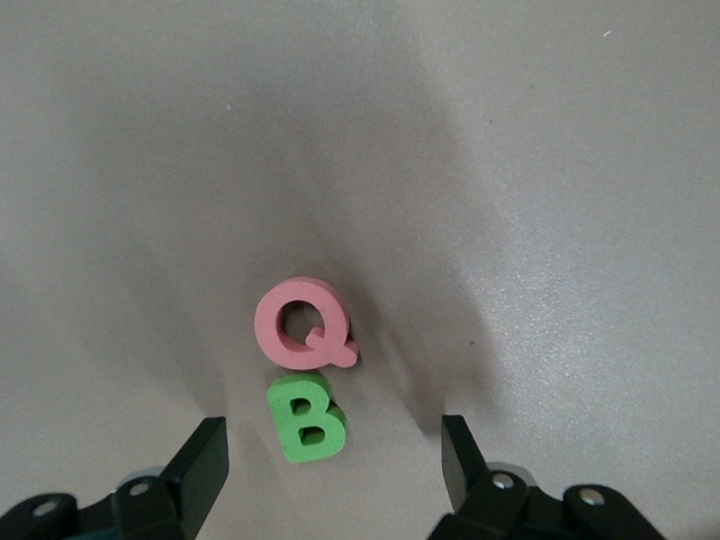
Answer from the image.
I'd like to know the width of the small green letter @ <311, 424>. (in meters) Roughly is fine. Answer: I'd put it at 0.02 meters.
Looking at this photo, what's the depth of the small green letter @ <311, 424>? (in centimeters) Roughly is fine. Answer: The depth is 16 centimeters.
